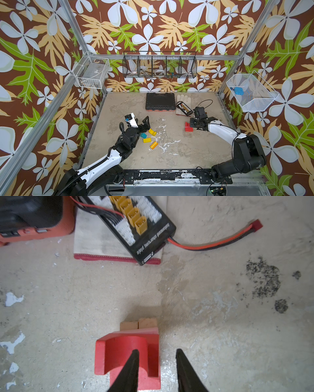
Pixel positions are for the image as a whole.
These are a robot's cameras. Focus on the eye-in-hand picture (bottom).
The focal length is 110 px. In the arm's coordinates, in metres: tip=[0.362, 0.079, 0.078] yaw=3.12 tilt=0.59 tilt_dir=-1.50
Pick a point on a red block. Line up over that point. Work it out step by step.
Red block: at (146, 381)
Where the gripper would land: (155, 353)
Offset right in the image ≈ -0.013 m
Offset up in the image ≈ -0.039 m
Image right, in the arm's axes = (cos(yaw), sin(yaw)) = (cos(3.12), sin(3.12)) = (-1.000, 0.022)
Image up, in the arm's axes = (-sin(yaw), cos(yaw)) = (-0.022, -1.000)
Move = offset right × image right + offset up × image up = -0.013 × (-1.000, 0.022) + (-0.039) × (-0.022, -1.000) = (0.014, 0.039) m
New position = tip + move = (0.362, 0.079) + (0.014, 0.039) = (0.376, 0.118) m
Length of the move = √(0.014² + 0.039²) = 0.041 m
Lined up before the move (within 0.02 m)? 0.041 ≥ 0.02, so no
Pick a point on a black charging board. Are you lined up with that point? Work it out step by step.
Black charging board: at (146, 229)
Where the gripper would land: (155, 353)
Offset right in the image ≈ -0.014 m
Offset up in the image ≈ 0.136 m
Image right, in the arm's axes = (cos(yaw), sin(yaw)) = (cos(3.12), sin(3.12)) = (-1.000, 0.022)
Image up, in the arm's axes = (-sin(yaw), cos(yaw)) = (-0.022, -1.000)
Move = offset right × image right + offset up × image up = -0.014 × (-1.000, 0.022) + 0.136 × (-0.022, -1.000) = (0.011, -0.136) m
New position = tip + move = (0.362, 0.079) + (0.011, -0.136) = (0.373, -0.057) m
Length of the move = √(0.011² + (-0.136)²) = 0.136 m
Lined up (within 0.02 m)? 0.136 ≥ 0.02, so no
